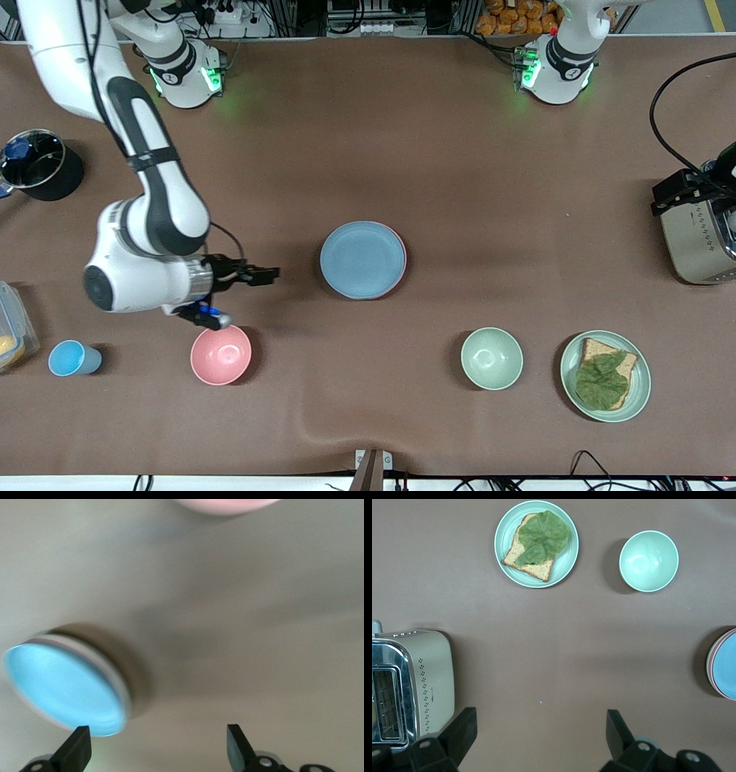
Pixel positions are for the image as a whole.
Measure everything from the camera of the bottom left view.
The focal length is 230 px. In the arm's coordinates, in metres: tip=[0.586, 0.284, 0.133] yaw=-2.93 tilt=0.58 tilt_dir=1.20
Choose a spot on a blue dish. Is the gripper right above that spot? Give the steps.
Blue dish: at (63, 687)
Spot straight below the gripper: (204, 630)
Error right in the picture ~ -0.215 m
Error up in the picture ~ -0.125 m
Picture right, in the arm's axes = (cos(yaw), sin(yaw)) = (cos(-2.93), sin(-2.93)) = (-0.978, -0.210)
Picture up, in the arm's axes = (-sin(yaw), cos(yaw)) = (0.210, -0.978)
Move = error right * picture right + error up * picture up = -0.215 * (-0.978, -0.210) + (-0.125) * (0.210, -0.978) = (0.184, 0.167) m
Target = tip + move = (0.586, 0.284) + (0.184, 0.167) = (0.770, 0.451) m
Length of the move = sqrt(0.184**2 + 0.167**2) = 0.248 m
Lined up (within 0.02 m)? 0.248 >= 0.02, so no
